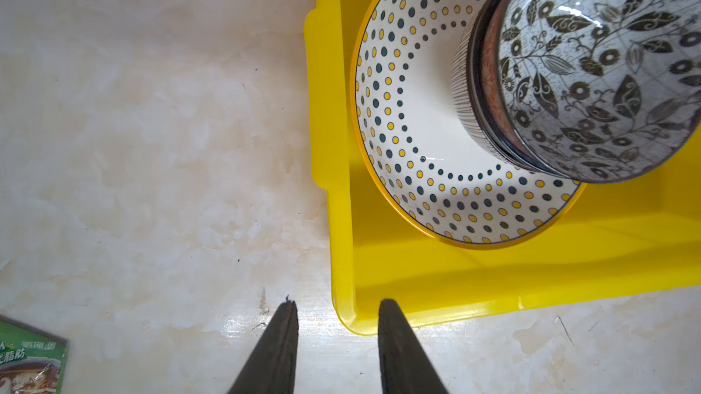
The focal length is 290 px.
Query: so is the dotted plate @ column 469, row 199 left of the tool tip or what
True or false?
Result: false
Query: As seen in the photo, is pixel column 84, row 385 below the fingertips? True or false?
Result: true
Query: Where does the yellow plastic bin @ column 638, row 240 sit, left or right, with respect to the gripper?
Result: right
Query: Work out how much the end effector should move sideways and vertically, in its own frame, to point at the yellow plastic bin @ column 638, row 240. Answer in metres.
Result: right 0.246m / down 0.073m
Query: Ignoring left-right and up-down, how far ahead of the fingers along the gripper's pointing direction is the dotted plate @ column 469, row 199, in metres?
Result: 0.128m
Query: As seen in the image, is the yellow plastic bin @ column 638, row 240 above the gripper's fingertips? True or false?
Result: true
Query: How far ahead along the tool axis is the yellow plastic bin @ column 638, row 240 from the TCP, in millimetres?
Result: 115mm
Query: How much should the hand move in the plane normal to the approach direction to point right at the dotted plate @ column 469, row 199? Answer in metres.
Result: right 0.109m / down 0.043m
